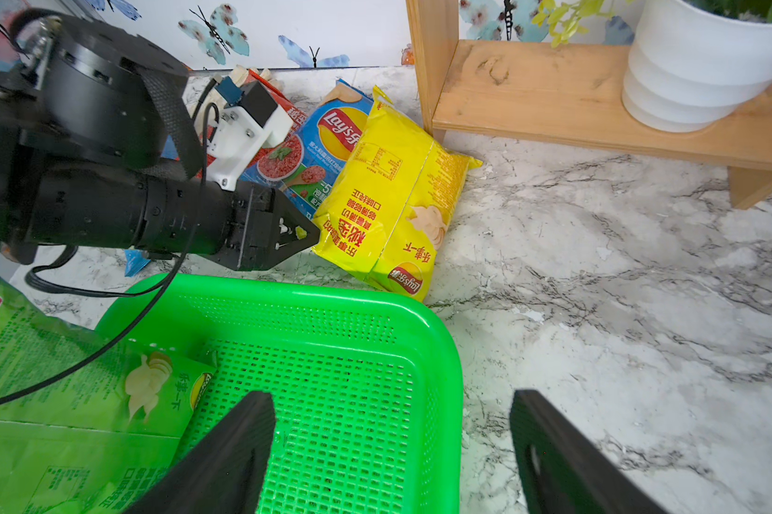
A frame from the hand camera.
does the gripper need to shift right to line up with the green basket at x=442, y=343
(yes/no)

Yes

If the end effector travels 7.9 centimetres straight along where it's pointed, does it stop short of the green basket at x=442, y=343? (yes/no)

Yes

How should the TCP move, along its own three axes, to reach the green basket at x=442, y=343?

Right: 4.5 centimetres, down: 9.7 centimetres, forward: 12.5 centimetres

